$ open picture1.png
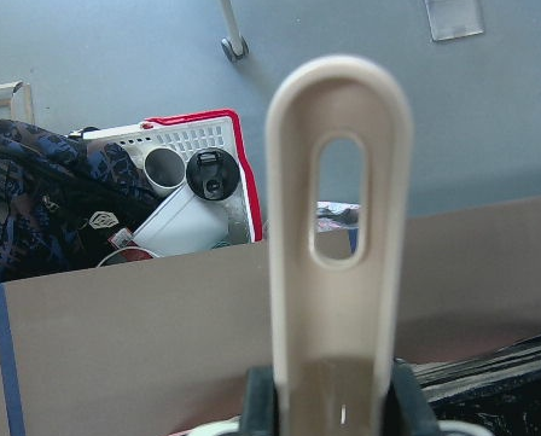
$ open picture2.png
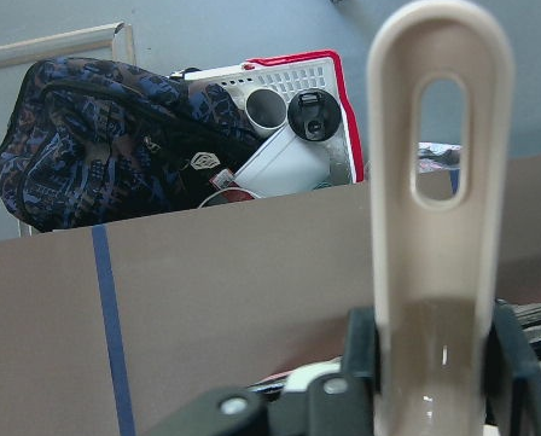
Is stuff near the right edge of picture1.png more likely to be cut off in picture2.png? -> Yes.
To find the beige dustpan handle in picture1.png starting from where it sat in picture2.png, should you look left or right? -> Left.
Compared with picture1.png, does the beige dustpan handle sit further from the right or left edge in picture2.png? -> Left.
